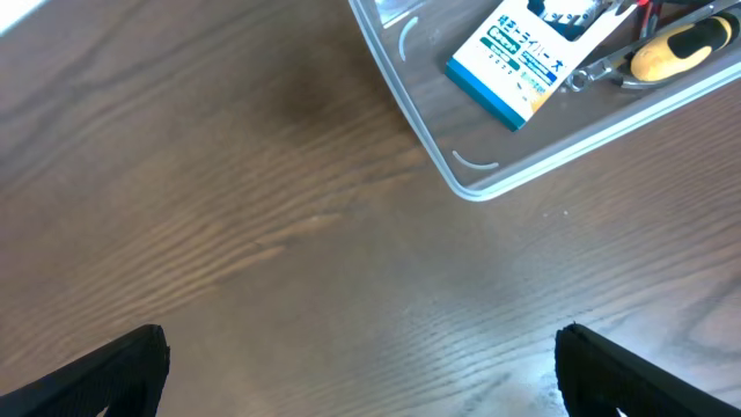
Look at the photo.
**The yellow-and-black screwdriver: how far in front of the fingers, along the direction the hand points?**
0.20 m

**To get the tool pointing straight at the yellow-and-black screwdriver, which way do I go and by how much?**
right: 0.21 m, up: 0.06 m

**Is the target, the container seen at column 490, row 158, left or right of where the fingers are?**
right

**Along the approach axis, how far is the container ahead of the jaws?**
0.23 m

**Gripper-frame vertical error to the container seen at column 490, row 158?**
down: 0.03 m

